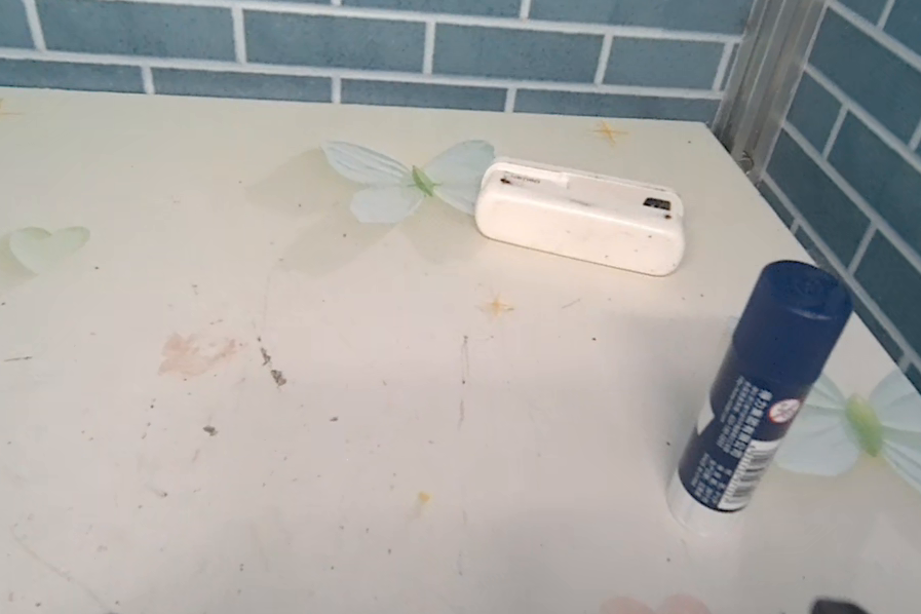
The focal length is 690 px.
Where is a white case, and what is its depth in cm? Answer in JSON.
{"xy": [583, 216], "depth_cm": 34.5}
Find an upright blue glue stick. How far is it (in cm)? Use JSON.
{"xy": [764, 393], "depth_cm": 20.5}
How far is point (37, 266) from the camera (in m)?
0.31
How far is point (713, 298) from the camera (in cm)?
34.7
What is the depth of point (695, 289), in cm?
35.2
